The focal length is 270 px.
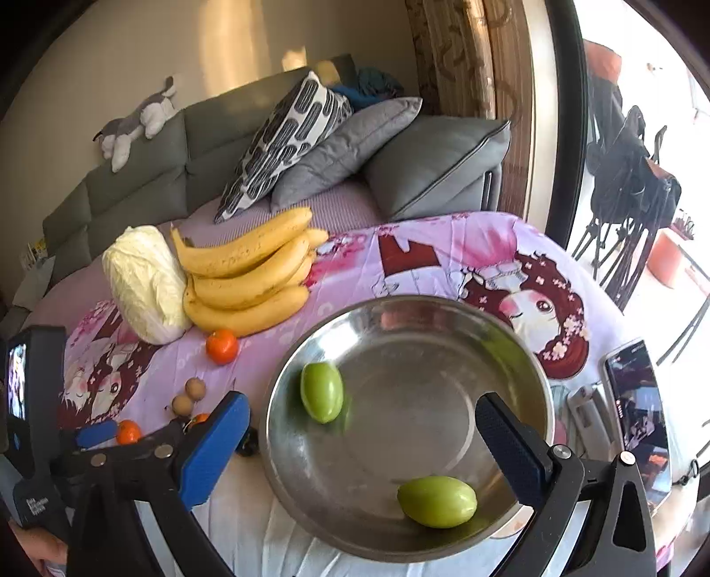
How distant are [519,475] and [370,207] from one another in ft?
1.78

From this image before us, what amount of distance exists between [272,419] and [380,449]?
0.09 m

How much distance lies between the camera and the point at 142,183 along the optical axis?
2.845 feet

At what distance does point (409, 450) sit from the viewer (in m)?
0.20

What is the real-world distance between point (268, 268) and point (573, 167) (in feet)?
2.87

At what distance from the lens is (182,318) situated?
0.32 m

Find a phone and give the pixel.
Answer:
(637, 394)

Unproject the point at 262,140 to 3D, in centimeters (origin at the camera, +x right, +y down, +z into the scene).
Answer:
(-20.6, -36.4, 46.6)

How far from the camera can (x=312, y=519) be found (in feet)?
0.46

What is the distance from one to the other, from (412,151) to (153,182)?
1162 mm

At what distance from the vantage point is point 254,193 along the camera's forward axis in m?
0.56

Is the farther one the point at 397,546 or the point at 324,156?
the point at 324,156

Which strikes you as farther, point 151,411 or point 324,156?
point 324,156

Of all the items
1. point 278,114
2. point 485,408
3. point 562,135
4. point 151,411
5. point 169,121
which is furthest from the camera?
point 169,121

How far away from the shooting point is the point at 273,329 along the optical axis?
32.1 centimetres

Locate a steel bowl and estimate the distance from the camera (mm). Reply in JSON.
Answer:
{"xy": [510, 355], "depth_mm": 216}

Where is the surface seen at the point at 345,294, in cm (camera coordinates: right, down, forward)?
(-1.9, -2.4, 34.4)

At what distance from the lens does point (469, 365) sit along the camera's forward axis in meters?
0.24

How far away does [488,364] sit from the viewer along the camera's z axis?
0.760ft
